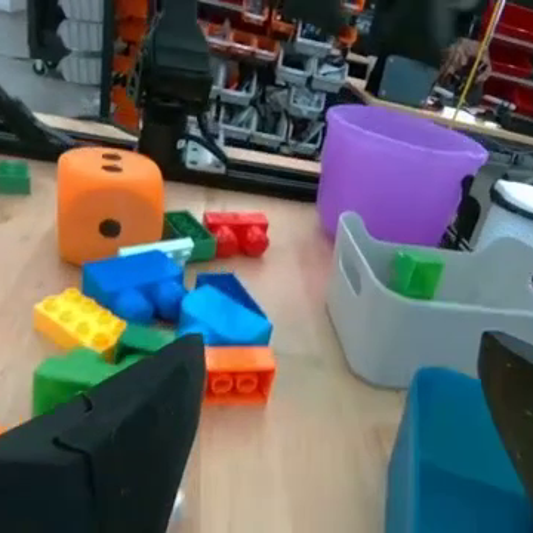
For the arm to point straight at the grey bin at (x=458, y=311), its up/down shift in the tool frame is 3.1 inches down.
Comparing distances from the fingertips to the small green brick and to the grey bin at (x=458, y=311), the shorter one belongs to the grey bin.
